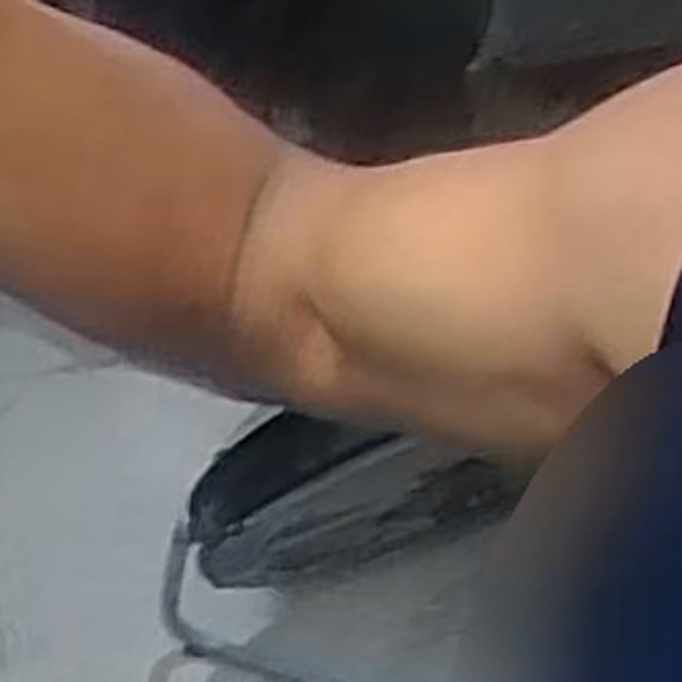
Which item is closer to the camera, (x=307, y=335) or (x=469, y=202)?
(x=469, y=202)

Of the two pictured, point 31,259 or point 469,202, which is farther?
point 31,259

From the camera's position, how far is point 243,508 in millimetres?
1367

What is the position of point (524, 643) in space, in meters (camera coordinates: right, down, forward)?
(0.201, 0.333, 1.631)

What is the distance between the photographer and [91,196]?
0.401m

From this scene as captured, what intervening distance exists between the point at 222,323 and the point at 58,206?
0.241 ft

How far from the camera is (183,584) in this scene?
5.239 ft

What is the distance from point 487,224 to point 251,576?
1.191m

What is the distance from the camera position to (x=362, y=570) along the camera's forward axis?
165.4 cm

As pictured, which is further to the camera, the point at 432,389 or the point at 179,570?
the point at 179,570

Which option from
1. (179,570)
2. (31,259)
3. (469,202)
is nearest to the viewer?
(469,202)

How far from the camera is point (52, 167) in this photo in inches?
15.43

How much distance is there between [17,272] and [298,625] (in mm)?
1285

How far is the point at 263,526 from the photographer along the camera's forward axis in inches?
54.66

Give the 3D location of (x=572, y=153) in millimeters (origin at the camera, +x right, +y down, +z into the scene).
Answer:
(54, -44, 343)

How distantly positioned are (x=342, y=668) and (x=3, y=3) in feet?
4.377

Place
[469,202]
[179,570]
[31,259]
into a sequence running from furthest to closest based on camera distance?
[179,570] > [31,259] > [469,202]

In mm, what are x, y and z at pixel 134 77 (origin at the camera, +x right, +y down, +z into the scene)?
(-60, -77, 420)

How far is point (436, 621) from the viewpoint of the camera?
1.653m

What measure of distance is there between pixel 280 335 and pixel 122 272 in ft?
0.165

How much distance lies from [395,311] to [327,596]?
1326 mm

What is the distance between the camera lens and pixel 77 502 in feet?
5.966

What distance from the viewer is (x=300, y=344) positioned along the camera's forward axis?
428 millimetres
